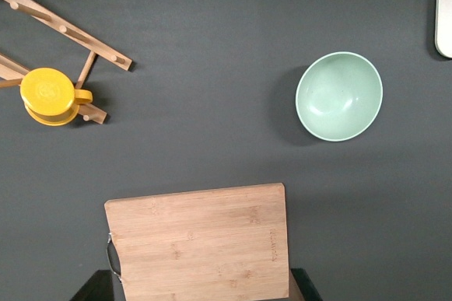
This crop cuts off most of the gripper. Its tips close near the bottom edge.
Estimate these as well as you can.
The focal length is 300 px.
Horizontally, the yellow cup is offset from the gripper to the left.
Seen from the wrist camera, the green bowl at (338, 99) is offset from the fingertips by 21 centimetres to the right.
